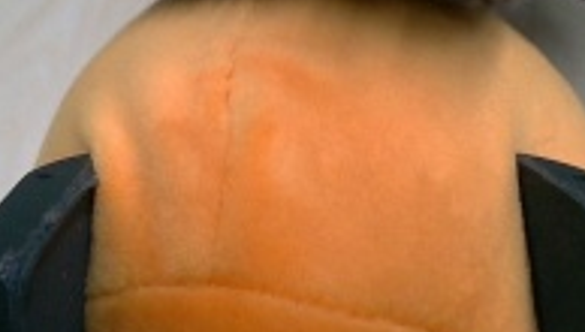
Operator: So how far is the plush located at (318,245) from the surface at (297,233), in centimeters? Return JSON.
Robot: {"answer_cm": 0.3}
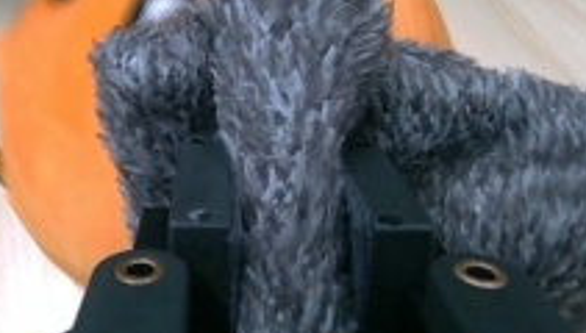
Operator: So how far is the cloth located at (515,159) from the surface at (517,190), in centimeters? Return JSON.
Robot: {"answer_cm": 0.5}
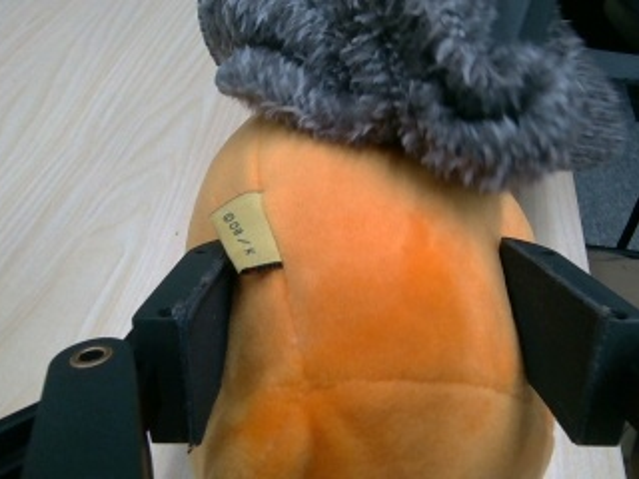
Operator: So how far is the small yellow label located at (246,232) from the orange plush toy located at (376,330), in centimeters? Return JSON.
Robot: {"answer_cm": 3.1}
